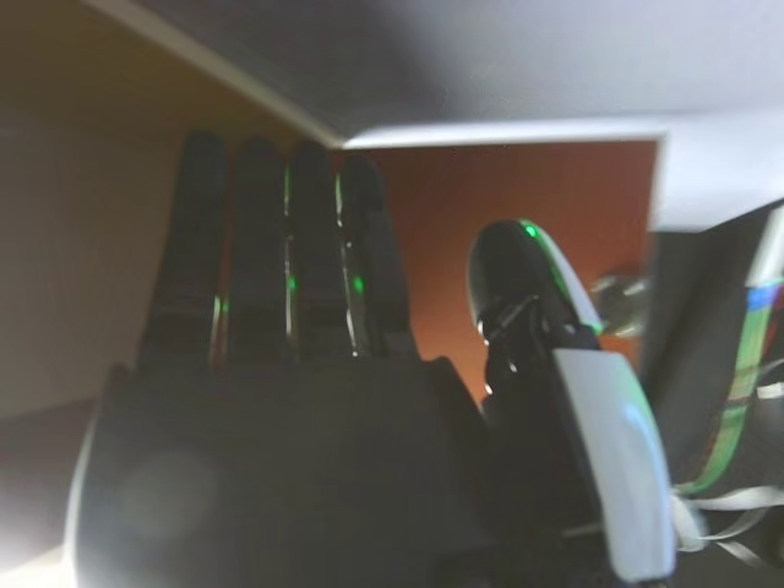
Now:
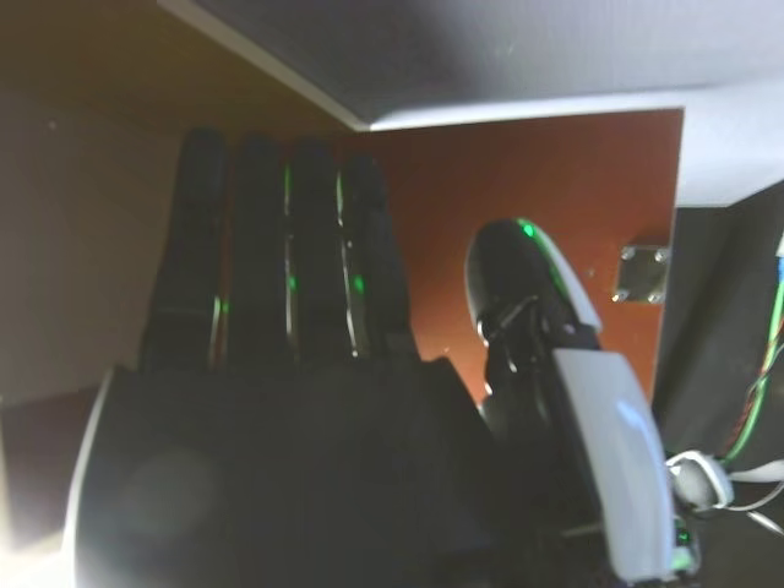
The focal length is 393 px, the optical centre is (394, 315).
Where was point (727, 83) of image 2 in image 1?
[711, 114]
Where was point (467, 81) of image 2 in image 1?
[446, 101]
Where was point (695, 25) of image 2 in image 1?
[682, 53]
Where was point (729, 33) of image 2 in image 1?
[716, 64]
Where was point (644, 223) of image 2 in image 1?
[626, 254]
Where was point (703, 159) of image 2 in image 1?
[683, 187]
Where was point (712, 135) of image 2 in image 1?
[693, 164]
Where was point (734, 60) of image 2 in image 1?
[719, 91]
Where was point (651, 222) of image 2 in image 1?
[632, 253]
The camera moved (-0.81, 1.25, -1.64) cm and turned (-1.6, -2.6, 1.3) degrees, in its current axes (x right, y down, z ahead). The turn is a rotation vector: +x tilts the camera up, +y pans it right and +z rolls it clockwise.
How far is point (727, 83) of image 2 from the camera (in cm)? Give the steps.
In image 1: (711, 114)
Lens distortion: too large to triangulate
Depth: about 24.2 cm
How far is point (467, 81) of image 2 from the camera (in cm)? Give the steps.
In image 1: (446, 101)
Lens distortion: small
Corrected for the turn = (446, 101) rotated by (1.6, 2.6, -1.3) degrees = (460, 84)
Disparity in x = 460 - 467 = -7 px, too small to triangulate
Depth: about 28.2 cm
